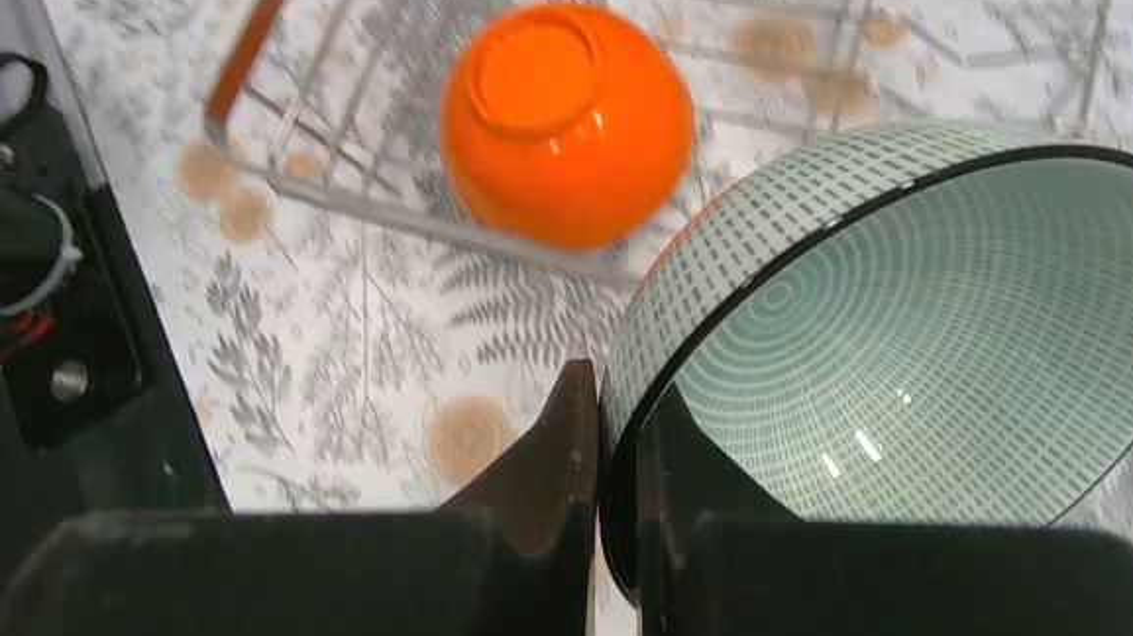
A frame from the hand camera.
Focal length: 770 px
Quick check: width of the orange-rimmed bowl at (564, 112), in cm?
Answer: 10.4
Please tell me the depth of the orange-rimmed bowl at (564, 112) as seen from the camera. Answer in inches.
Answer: 11.7
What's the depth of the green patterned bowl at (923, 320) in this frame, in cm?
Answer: 17.2
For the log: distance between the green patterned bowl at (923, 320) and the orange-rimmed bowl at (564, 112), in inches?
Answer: 6.7
